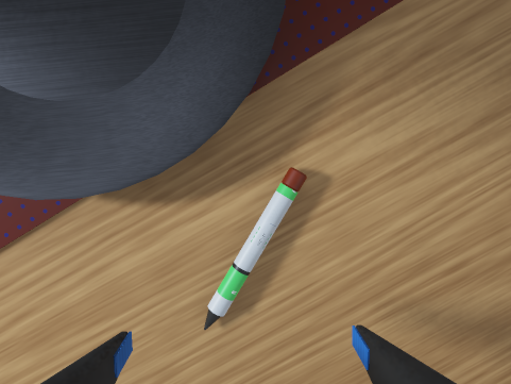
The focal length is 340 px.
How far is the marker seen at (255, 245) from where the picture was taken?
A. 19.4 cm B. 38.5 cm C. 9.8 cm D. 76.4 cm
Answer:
A.
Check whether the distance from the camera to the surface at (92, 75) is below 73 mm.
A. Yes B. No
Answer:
B.
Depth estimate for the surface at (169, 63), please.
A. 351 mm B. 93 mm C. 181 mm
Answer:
C.
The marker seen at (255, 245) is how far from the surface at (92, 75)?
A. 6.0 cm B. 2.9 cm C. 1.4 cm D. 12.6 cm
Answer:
D.
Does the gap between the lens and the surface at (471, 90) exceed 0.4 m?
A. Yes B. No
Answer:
B.
